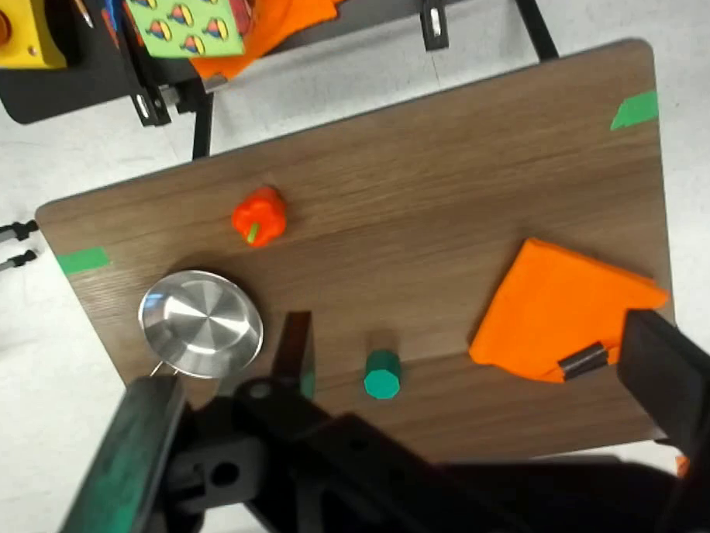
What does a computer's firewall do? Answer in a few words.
Blocks unwanted network traffic
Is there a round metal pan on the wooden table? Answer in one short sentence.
Yes, there is a round metal pan on the table.
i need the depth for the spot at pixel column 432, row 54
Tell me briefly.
Looks like 116.3 cm.
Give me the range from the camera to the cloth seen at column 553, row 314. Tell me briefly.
About 59.7 cm.
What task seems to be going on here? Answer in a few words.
Handling objects on a table with a gripper
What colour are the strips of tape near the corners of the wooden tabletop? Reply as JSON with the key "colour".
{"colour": "green"}
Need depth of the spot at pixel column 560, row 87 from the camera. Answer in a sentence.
That's 51.0 cm.
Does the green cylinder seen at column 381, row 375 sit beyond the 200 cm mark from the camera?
nope
